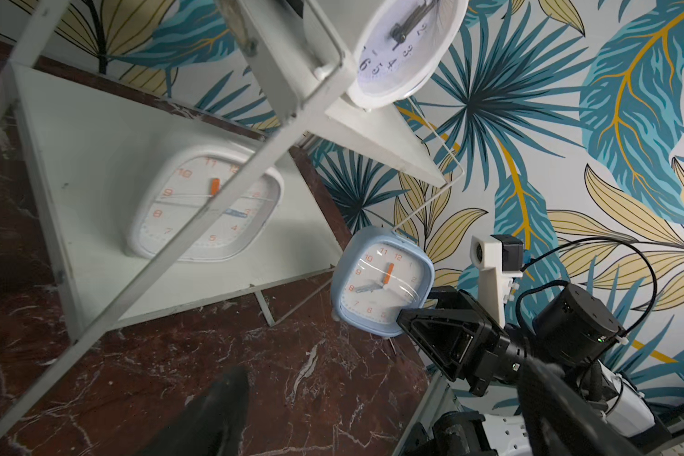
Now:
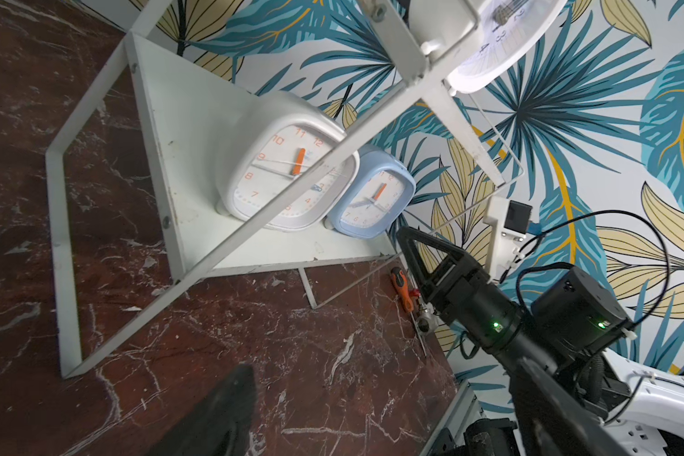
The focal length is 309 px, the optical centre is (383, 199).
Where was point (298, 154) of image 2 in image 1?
[212, 184]
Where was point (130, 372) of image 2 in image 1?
[53, 432]
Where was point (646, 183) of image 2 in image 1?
[588, 165]
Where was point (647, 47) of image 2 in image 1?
[581, 36]
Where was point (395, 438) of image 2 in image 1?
[365, 443]
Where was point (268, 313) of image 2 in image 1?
[219, 339]
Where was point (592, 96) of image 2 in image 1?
[535, 85]
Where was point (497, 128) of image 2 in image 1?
[450, 122]
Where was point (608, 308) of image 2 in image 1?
moved
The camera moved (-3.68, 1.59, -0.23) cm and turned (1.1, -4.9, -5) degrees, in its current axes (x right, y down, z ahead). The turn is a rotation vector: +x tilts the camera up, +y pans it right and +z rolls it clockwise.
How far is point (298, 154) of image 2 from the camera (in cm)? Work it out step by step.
Same point in image 1: (212, 184)
Lens distortion: small
Corrected for the turn = (212, 184) rotated by (-1.1, 4.9, 5) degrees = (247, 177)
Shift in x = 247 - 298 = -51 px
Pixels from centre = 247 - 383 = -136 px
Depth = (focal length · move right - pixels from centre · move ahead) / shift = (309 · (-3.68) - (-136) · (-0.23)) / (-51) = (-1137.12 - 31.28) / (-51) = -1168.4 / (-51) = 22.9 cm
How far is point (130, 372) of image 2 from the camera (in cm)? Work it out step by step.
Same point in image 1: (53, 432)
Lens distortion: small, but non-square pixels can throw off triangulation
Depth ≈ 26.8 cm
